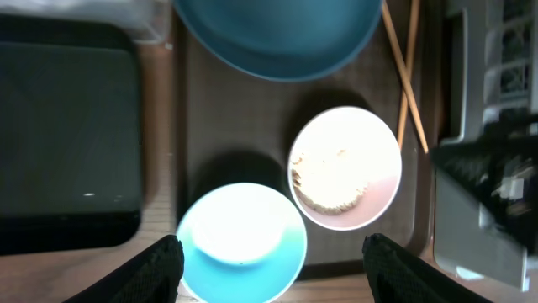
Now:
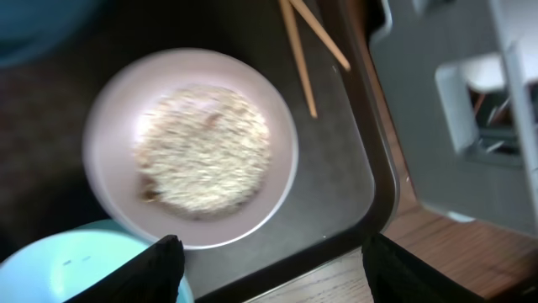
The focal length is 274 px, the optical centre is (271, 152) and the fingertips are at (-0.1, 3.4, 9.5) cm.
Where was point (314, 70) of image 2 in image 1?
[405, 147]
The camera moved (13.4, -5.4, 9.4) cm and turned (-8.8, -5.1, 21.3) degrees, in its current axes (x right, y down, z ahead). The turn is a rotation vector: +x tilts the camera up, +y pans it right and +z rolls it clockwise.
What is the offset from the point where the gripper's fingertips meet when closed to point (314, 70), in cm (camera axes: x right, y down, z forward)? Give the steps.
Same point in image 1: (405, 147)
Lens distortion: small
With the camera's turn undone = (405, 147) rotated by (8.8, 5.1, -21.3) degrees = (421, 47)
Parallax in x = 421 − 314 = 107 px
Pixels from centre = 421 − 271 = 150 px
Depth = (focal length × move right − pixels from centre × move ahead) ÷ parallax = (274 × 13.4 − 150 × 9.4) ÷ 107 = (3671.6 − 1410) ÷ 107 = 2261.6 ÷ 107 = 21.1 cm
Right of the camera = (x − centre x) × depth ÷ focal length = (314 − 271) × 21.1 ÷ 274 = 3.3 cm
Down from the camera = (y − centre y) × depth ÷ focal length = (70 − 152) × 21.1 ÷ 274 = -6.3 cm
From the fingertips = (right, down, depth) − fingertips = (3.3, -6.3, 21.1) − (-0.1, 3.4, 9.5) = (3.4, -9.7, 11.6) cm
Between the fingers? no
